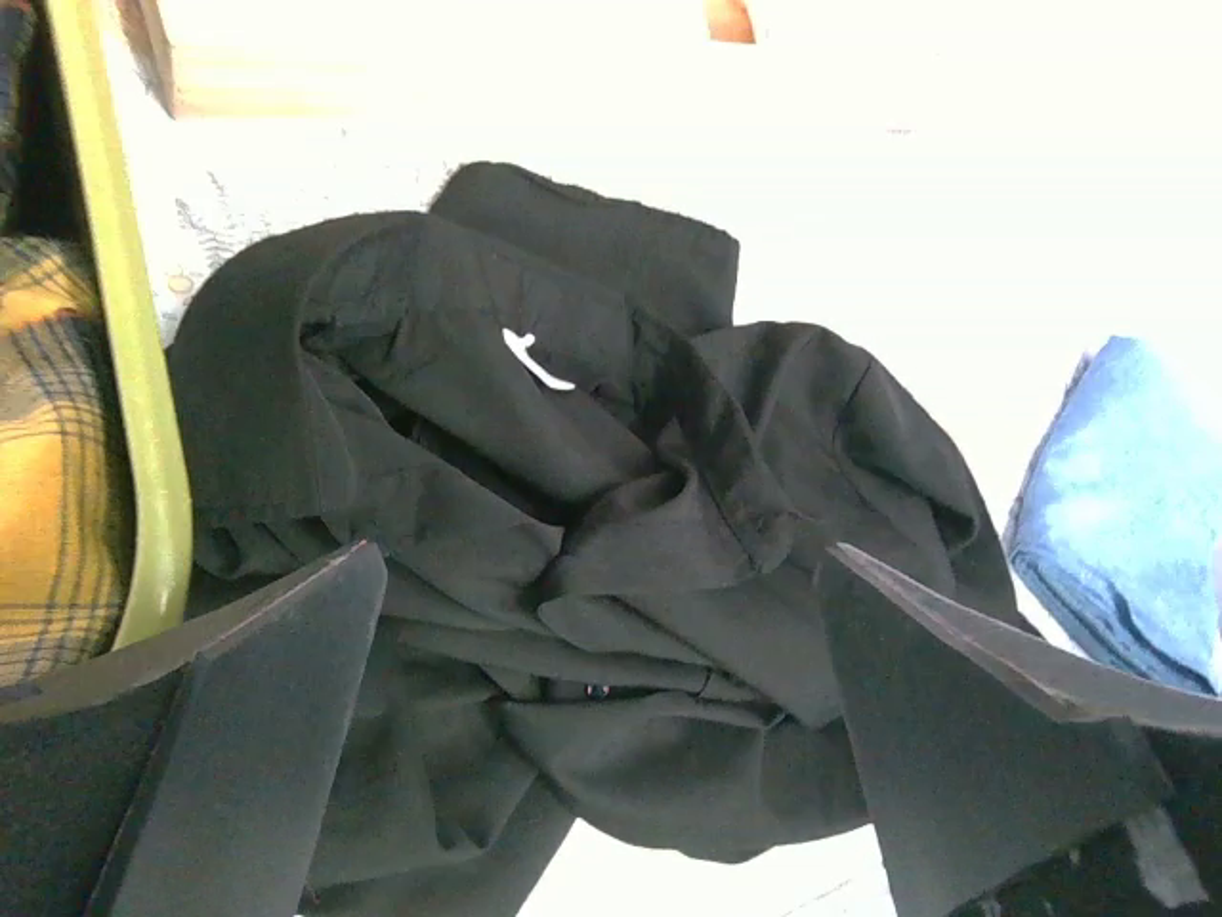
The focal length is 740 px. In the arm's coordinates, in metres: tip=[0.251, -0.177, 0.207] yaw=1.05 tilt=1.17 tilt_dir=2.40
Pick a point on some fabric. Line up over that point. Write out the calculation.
Fabric: at (65, 507)
Where the gripper would land: (422, 601)
Error right in the image ≈ -0.097 m
Error up in the image ≈ 0.010 m
Image right, in the arm's axes = (cos(yaw), sin(yaw)) = (cos(1.05), sin(1.05)) = (0.498, 0.867)
Image up, in the arm's axes = (-sin(yaw), cos(yaw)) = (-0.867, 0.498)
Move = error right × image right + error up × image up = -0.097 × (0.498, 0.867) + 0.010 × (-0.867, 0.498) = (-0.057, -0.079) m
New position = tip + move = (0.251, -0.177) + (-0.057, -0.079) = (0.194, -0.256) m
Length of the move = √((-0.057)² + (-0.079)²) = 0.097 m
Lined up before the move (within 0.02 m)? 0.097 ≥ 0.02, so no
